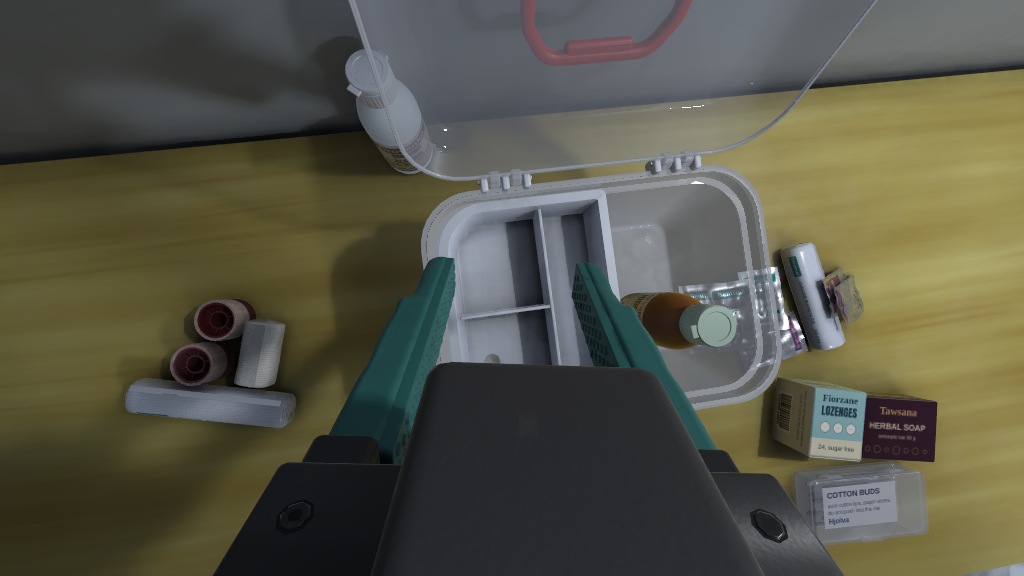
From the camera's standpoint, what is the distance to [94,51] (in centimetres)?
21.9

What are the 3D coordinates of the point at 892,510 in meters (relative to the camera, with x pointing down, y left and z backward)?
(0.200, -0.343, -0.341)

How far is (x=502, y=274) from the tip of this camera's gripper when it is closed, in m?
0.108

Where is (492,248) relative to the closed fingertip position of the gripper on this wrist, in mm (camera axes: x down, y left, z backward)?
(-24, 15, -107)

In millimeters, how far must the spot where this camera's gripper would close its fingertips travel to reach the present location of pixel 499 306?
109

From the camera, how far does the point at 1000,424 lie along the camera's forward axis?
37.9cm

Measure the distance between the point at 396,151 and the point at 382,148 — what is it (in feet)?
0.035

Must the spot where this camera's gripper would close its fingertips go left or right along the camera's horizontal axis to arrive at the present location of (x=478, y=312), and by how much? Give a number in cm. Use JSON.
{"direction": "left", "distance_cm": 2.5}

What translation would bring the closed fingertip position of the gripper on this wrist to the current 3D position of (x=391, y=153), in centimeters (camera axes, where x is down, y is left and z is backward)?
(-9.8, 9.3, -12.0)

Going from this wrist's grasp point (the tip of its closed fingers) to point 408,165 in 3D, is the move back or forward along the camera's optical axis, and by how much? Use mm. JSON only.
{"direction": "forward", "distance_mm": 147}

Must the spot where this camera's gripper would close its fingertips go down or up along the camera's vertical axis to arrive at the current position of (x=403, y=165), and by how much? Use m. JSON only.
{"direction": "up", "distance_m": 0.097}

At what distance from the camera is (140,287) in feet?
1.060

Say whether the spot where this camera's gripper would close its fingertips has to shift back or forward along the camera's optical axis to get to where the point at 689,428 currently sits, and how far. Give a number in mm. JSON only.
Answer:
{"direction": "back", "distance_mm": 85}

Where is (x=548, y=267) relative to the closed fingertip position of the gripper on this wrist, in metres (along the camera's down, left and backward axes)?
(-0.009, -0.023, -0.083)

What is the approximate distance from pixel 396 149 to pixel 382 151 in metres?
0.020

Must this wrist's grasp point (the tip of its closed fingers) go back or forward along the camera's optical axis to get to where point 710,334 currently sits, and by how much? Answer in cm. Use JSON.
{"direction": "forward", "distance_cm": 5.7}

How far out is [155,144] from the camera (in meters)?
0.333

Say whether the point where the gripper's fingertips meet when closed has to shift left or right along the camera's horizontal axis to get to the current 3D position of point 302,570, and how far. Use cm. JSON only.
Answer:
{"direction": "left", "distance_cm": 2.7}

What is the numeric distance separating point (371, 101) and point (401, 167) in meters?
0.093

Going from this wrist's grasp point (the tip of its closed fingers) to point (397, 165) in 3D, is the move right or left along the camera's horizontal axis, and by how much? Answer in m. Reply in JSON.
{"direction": "left", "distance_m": 0.097}
